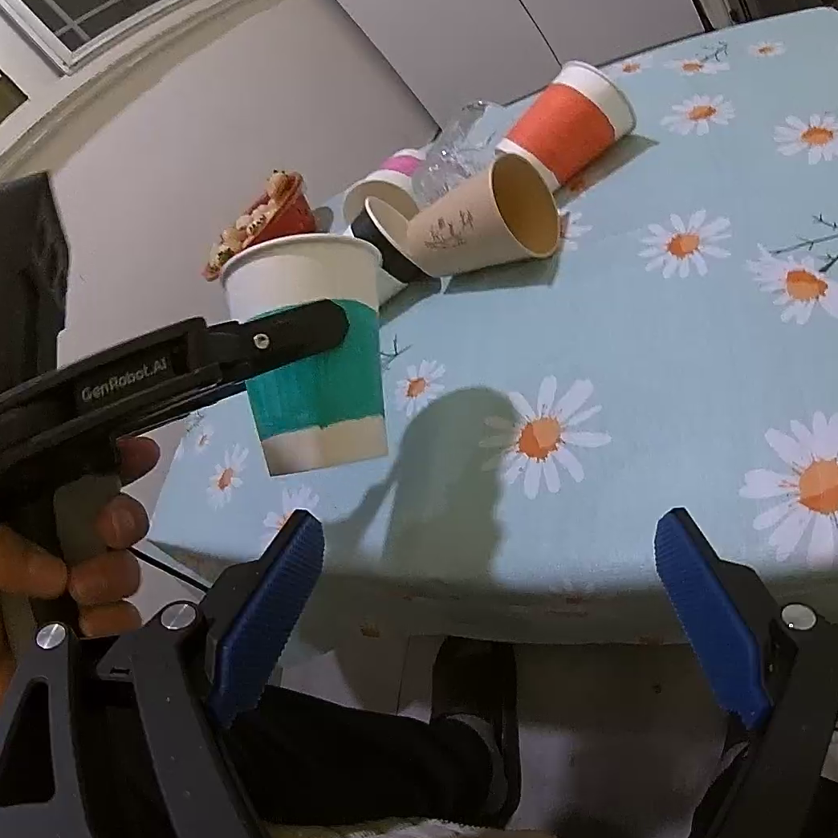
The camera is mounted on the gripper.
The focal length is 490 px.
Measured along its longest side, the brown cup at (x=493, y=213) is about 101 mm.
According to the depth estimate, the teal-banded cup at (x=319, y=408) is 180 mm from the camera.
